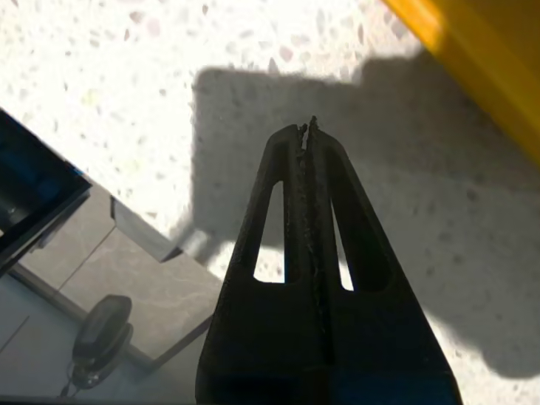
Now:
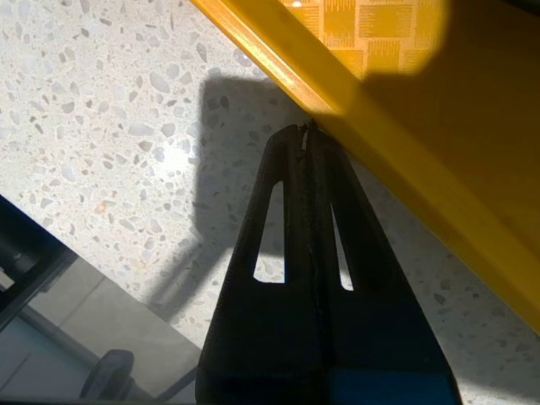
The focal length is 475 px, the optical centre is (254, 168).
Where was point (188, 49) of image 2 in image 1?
out of view
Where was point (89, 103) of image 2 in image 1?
out of view
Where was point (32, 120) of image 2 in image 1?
out of view
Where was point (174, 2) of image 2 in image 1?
out of view
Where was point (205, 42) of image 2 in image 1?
out of view
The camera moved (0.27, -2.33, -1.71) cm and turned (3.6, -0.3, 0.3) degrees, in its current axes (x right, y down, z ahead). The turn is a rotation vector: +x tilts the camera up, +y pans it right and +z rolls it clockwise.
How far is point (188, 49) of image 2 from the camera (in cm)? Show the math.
In image 1: out of view, so can't triangulate
Depth ≈ 12.1 cm
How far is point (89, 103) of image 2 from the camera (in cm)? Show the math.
In image 1: out of view, so can't triangulate
Depth ≈ 13.3 cm
